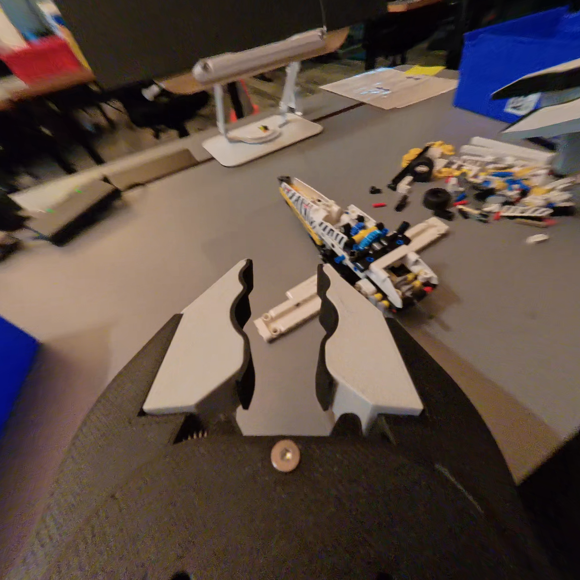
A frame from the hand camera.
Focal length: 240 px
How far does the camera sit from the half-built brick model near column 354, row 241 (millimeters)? 206 millimeters
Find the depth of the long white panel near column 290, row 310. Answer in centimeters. 23.8 centimeters
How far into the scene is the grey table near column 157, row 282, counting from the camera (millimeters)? 291 millimeters
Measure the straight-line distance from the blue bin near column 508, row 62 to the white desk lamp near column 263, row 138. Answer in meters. 0.409 meters
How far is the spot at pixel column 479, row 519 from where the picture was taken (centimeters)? 4.2 centimeters
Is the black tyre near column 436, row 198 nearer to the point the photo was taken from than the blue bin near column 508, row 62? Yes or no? yes
